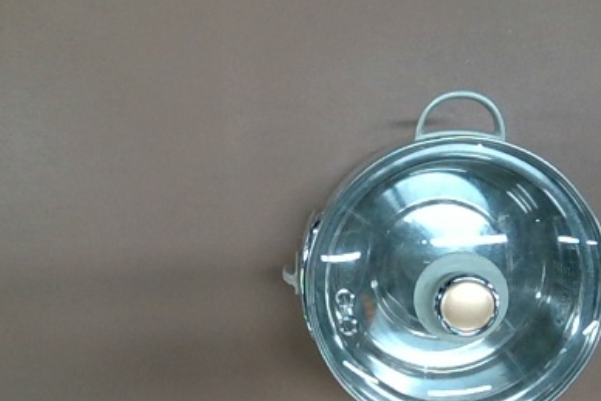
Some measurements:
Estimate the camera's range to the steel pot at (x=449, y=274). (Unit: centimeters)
42.6

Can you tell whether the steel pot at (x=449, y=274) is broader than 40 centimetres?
No

